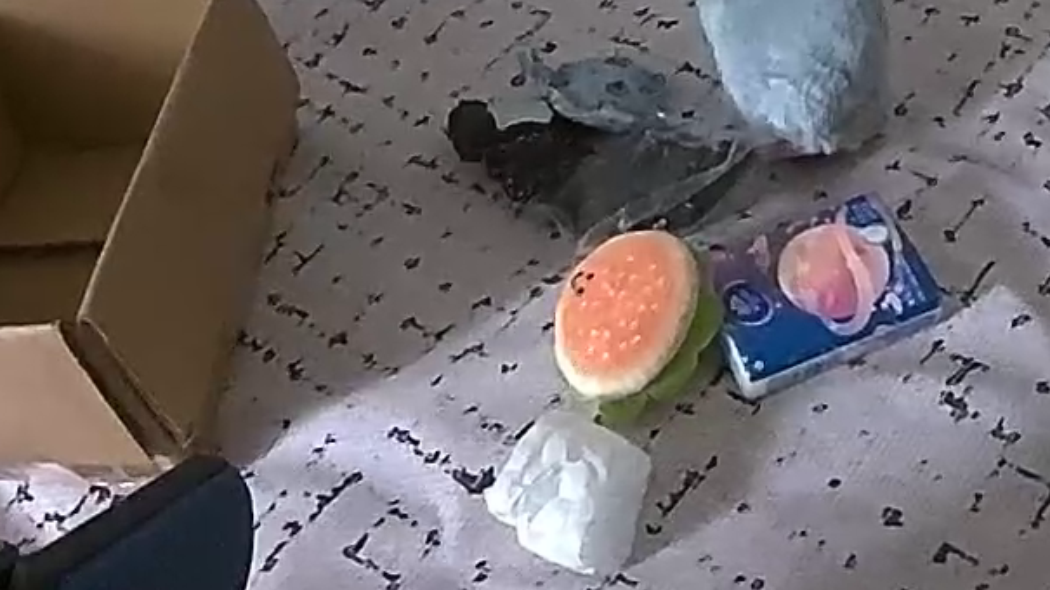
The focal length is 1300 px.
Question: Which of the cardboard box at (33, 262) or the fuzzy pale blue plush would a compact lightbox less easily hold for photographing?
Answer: the cardboard box

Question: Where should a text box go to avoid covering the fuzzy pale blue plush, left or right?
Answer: left

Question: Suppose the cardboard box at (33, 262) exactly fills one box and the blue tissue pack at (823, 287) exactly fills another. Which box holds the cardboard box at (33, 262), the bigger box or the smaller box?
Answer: the bigger box

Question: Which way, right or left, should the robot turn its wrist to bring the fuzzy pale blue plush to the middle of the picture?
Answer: right

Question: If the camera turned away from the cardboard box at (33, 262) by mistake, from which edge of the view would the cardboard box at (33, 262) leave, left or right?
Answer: left

